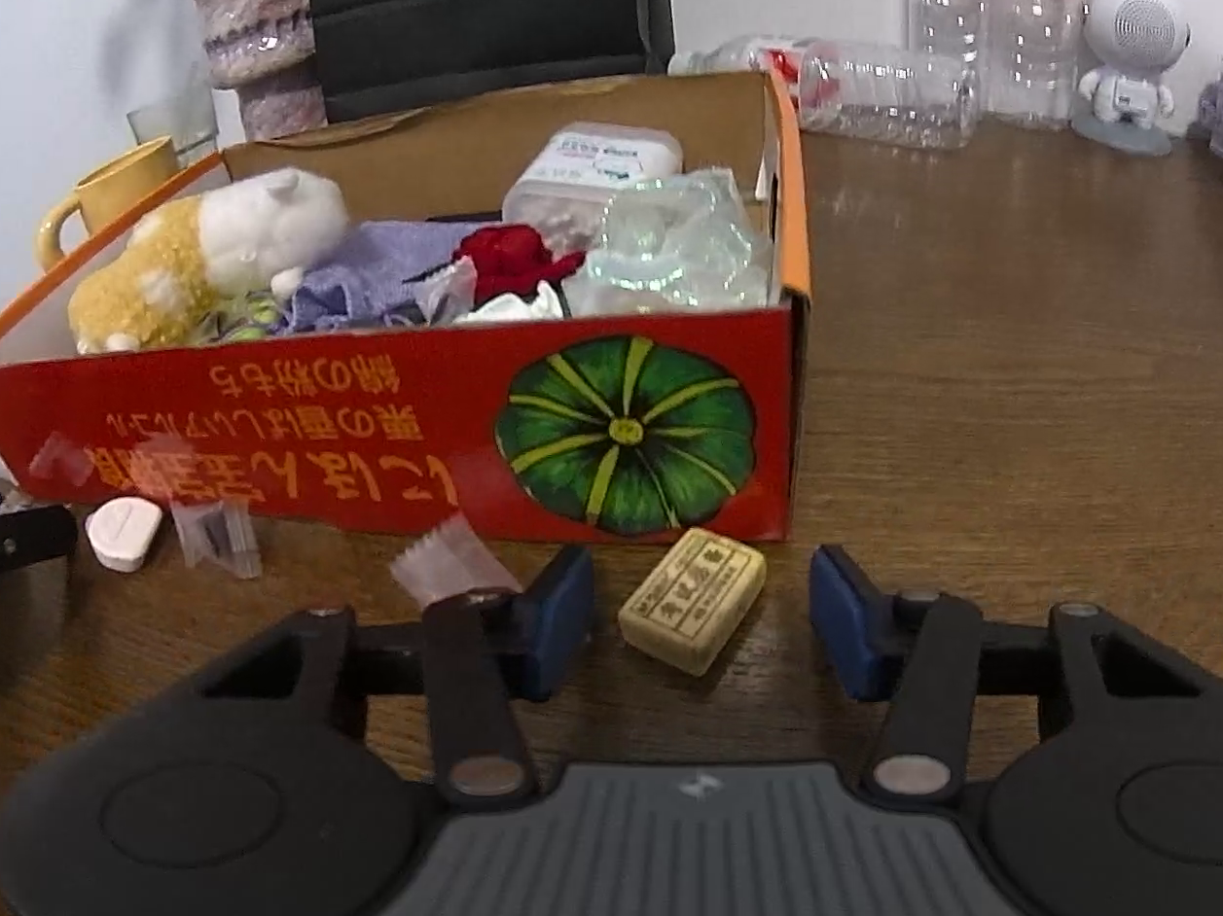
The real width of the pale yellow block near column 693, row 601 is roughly 2.3 cm.
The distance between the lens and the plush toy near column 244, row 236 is 25.1 cm.
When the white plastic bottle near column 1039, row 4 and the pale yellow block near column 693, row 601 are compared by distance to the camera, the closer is the pale yellow block.
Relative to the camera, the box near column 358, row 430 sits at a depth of 16.4 cm.
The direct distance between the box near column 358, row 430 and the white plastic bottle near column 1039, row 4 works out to 48.9 cm.
